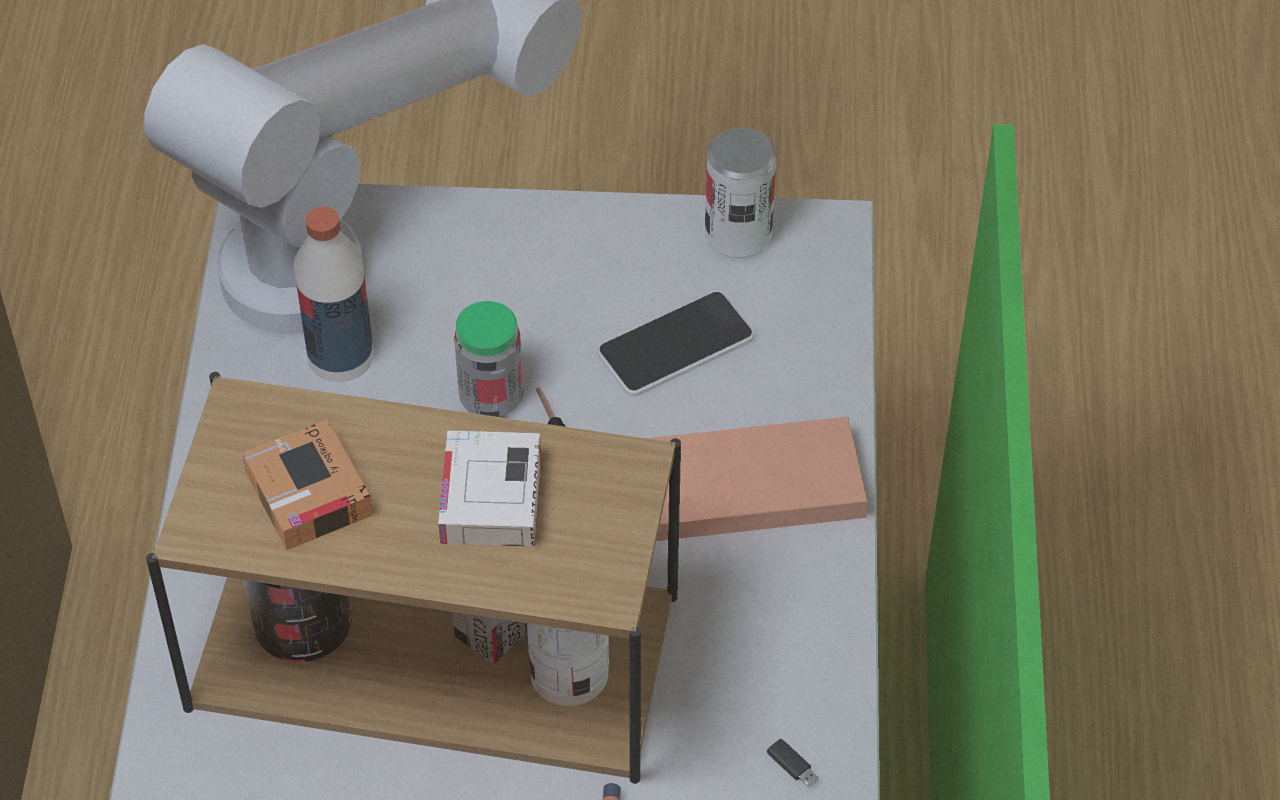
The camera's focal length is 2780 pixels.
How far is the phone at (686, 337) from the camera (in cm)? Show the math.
Actual span ≈ 14.1 cm
Opposite edges: (611, 373), (738, 313)
Apparent span = √((738 - 611)² + (373 - 313)²) = 140 px
Depth = focal length · actual span / apparent span = 2780 · 14.1 / 140 = 280.0 cm
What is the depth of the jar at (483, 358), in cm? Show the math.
Actual span ≈ 5.9 cm
Opposite edges: (456, 360), (521, 357)
Apparent span = √((521 - 456)² + (360 - 357)²) = 65 px
Depth = focal length · actual span / apparent span = 2780 · 5.9 / 65 = 252.3 cm
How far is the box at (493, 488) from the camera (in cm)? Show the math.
Actual span ≈ 7.6 cm
Opposite edges: (442, 486), (537, 490)
Apparent span = √((537 - 442)² + (490 - 486)²) = 95 px
Depth = focal length · actual span / apparent span = 2780 · 7.6 / 95 = 222.4 cm
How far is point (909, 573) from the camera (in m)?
3.31
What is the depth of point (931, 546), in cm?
323.4
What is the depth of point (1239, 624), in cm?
326.9
